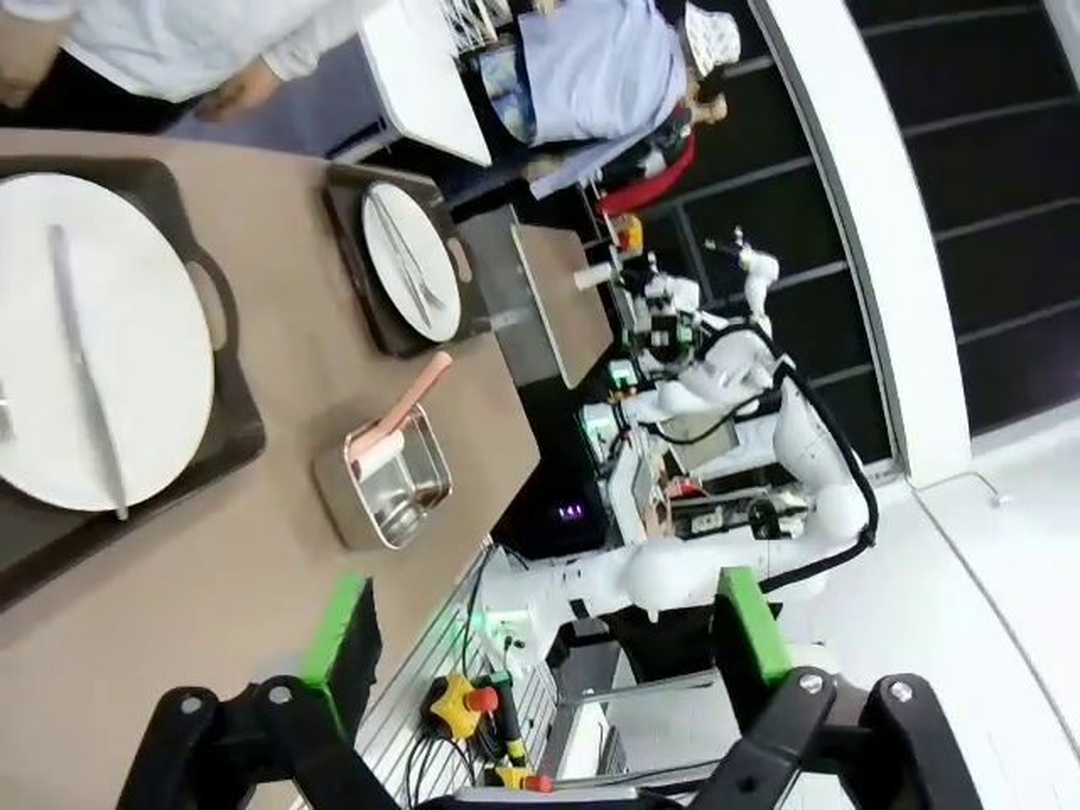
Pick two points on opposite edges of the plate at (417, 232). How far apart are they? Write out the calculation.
Physical size ≈ 26.1 cm
Opposite edges: (373, 184), (450, 338)
Size in the image = sqrt((450 - 373)^2 + (338 - 184)^2) = 172 px
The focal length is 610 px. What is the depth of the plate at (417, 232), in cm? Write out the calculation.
Distance = focal length * physical size / size in the image = 610 * 26.1 / 172 = 92.6 cm
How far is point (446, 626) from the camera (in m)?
0.991
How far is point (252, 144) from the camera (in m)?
1.852
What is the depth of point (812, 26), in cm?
315.9
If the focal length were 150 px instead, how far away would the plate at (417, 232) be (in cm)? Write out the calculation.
Distance = focal length * physical size / size in the image = 150 * 26.1 / 172 = 22.8 cm
